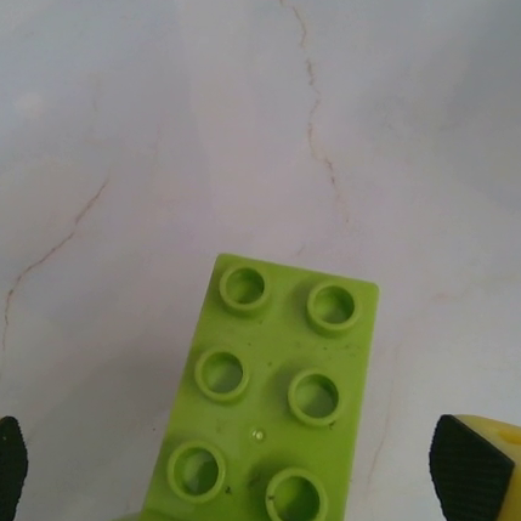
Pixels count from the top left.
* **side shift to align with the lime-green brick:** right: 0.004 m
